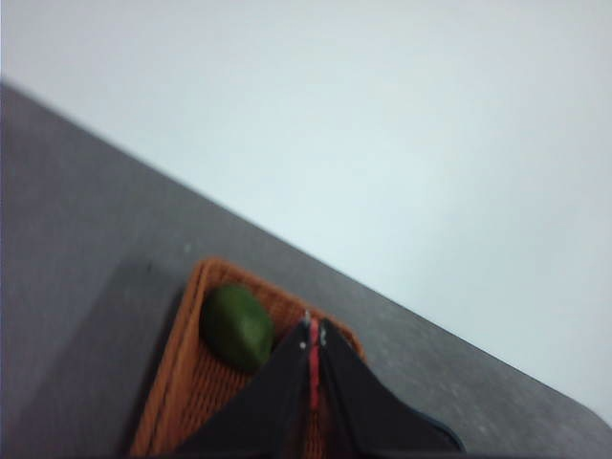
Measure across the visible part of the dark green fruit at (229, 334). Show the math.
Actual size ≈ 6.0 cm
Edge pixels: (210, 352), (262, 306)
Apparent size = √((262 - 210)² + (352 - 306)²) = 69 px
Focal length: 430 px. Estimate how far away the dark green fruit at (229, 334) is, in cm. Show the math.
Distance = focal length · actual size / apparent size = 430 · 6.0 / 69 = 37.4 cm
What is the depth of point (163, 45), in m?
0.64
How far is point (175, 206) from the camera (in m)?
0.65
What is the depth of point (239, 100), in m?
0.68
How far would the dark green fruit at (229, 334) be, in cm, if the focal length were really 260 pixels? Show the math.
Distance = focal length · actual size / apparent size = 260 · 6.0 / 69 = 22.6 cm
